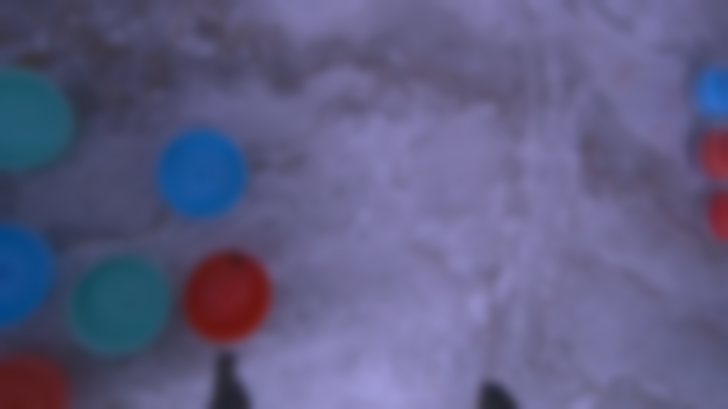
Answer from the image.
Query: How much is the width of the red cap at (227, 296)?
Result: Approx. 2.6 cm
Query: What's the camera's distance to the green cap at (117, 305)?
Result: Approx. 12.1 cm
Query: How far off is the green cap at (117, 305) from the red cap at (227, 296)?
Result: Approx. 3.1 cm
